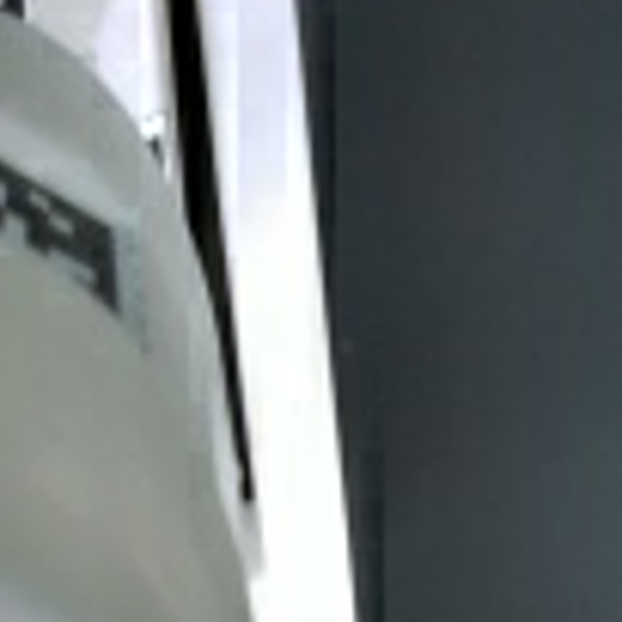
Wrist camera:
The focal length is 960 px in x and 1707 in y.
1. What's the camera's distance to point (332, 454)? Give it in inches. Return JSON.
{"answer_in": 9.5}
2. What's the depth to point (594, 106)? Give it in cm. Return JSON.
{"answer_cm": 27.1}
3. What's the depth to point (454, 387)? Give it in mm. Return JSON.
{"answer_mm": 274}
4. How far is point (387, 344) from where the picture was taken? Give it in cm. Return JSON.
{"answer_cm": 26.9}
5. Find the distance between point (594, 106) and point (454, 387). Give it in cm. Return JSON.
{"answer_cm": 5.5}
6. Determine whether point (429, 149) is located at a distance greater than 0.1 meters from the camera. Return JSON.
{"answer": true}
